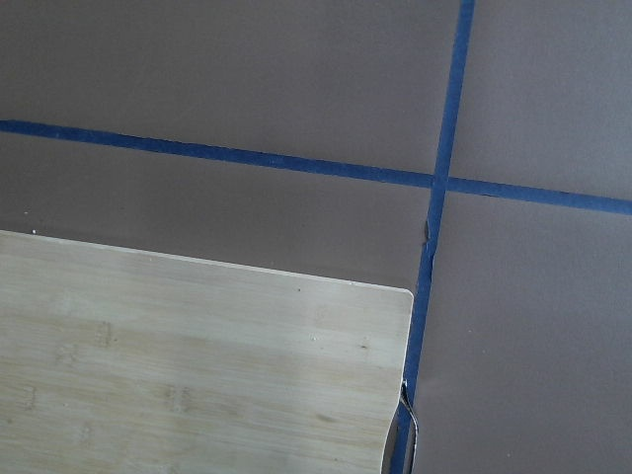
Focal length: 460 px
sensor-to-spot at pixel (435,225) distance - 33.0 cm
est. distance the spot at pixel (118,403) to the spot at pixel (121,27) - 27.5 cm
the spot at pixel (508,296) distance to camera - 33.0 cm
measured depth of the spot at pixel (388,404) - 32.4 cm
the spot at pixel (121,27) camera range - 33.5 cm
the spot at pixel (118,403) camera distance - 32.9 cm
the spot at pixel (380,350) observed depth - 32.3 cm
